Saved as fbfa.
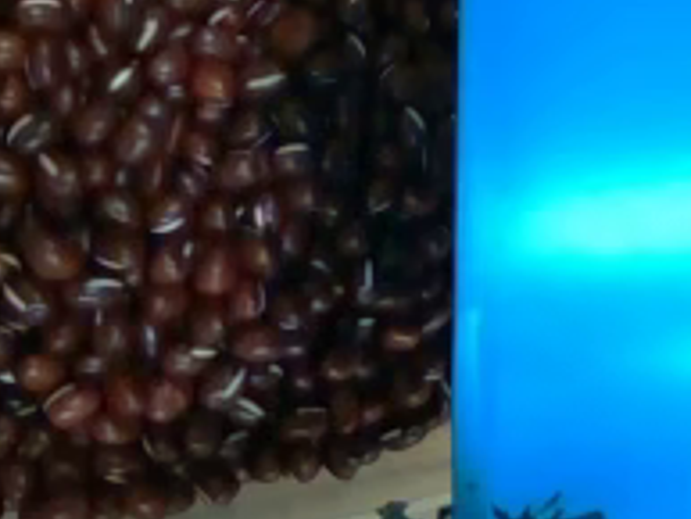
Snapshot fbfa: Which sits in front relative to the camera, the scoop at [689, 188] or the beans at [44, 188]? the scoop
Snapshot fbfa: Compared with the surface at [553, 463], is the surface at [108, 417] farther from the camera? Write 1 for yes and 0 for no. 1
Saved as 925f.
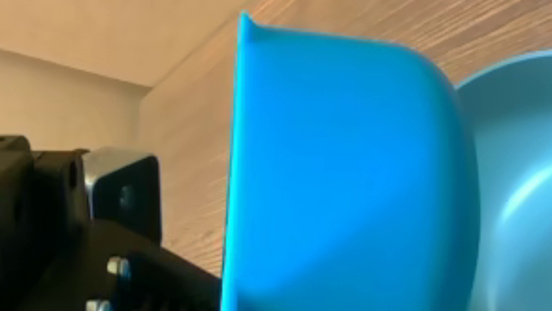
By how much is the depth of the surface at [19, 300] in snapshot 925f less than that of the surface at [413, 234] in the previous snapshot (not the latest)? 55 millimetres
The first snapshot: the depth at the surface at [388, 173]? 180 millimetres
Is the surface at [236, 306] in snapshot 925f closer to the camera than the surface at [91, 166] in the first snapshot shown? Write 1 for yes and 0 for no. 1
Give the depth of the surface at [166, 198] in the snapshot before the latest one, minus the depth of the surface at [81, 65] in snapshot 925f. -690 millimetres
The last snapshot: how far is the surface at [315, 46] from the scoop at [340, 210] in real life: 30 millimetres
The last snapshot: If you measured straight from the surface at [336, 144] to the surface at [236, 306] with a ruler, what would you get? 30 millimetres
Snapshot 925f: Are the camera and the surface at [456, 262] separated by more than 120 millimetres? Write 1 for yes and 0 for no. 0
